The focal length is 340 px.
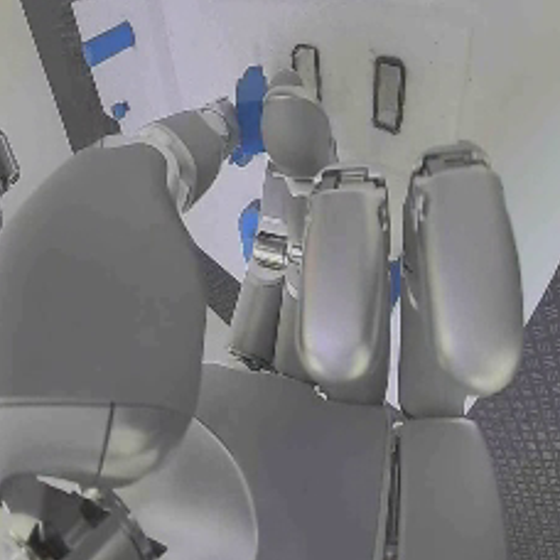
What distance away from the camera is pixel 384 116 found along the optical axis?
0.386ft

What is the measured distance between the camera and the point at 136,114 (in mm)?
258

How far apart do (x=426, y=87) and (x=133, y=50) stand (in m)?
0.202

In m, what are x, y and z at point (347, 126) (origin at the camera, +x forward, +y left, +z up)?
(0.132, -0.029, 0.050)

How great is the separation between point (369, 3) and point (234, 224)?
7.51 inches

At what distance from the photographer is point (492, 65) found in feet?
0.282

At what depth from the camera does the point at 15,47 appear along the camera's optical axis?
98.8 cm

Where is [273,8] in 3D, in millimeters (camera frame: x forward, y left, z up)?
(120, 0, 90)

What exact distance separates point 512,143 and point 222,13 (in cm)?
13.7

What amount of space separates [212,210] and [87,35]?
0.180m

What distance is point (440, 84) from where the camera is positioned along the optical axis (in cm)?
9.8

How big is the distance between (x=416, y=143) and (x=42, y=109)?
1.715 metres

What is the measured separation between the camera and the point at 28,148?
1242 millimetres

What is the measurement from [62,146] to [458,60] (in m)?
1.787

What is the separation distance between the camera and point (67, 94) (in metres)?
0.440

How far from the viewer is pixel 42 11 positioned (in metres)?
0.331

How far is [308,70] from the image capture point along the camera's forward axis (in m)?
0.126

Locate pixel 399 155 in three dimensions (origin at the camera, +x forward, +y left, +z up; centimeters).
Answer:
(12.5, -4.8, 3.7)

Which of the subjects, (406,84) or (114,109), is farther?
(114,109)
